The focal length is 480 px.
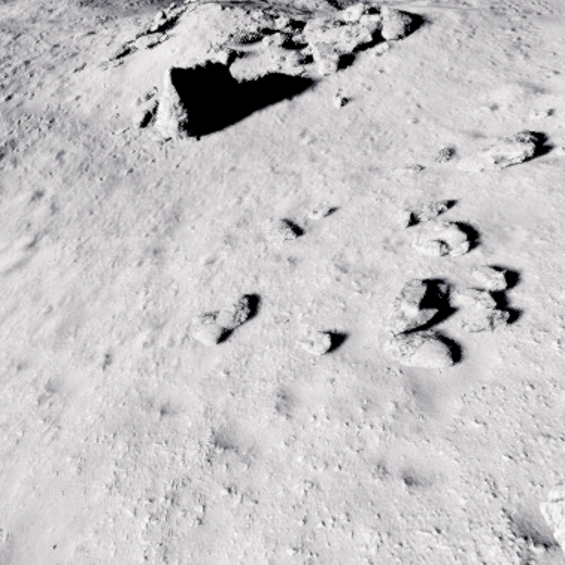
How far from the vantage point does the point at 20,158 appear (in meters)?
20.9

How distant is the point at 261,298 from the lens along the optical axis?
31.5ft

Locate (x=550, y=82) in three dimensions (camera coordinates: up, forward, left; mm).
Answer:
(5817, 13932, -7909)

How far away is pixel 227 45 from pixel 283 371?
19482mm

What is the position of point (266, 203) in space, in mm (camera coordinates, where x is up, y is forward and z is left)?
(2038, 12997, 376)

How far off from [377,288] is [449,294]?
132 centimetres

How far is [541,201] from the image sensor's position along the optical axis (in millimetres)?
9181

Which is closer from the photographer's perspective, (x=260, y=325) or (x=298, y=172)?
(x=260, y=325)

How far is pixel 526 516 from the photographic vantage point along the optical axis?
459 centimetres

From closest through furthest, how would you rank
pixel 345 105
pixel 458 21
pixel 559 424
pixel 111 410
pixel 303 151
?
pixel 559 424 → pixel 111 410 → pixel 303 151 → pixel 345 105 → pixel 458 21

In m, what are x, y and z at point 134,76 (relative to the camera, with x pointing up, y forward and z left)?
(9.47, 24.10, 6.74)

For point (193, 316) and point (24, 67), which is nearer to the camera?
point (193, 316)

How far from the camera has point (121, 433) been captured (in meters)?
7.77

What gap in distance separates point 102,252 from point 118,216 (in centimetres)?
198

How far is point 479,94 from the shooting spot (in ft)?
48.5

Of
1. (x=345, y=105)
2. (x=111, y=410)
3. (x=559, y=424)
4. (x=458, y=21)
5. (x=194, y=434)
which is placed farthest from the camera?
(x=458, y=21)

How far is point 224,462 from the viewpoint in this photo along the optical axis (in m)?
6.60

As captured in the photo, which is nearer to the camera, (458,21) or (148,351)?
(148,351)

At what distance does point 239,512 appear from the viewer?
19.2 ft

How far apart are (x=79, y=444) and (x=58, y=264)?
7.15 meters

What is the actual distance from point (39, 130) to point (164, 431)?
773 inches

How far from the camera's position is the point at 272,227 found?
11.6m

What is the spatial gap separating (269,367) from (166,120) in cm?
1307
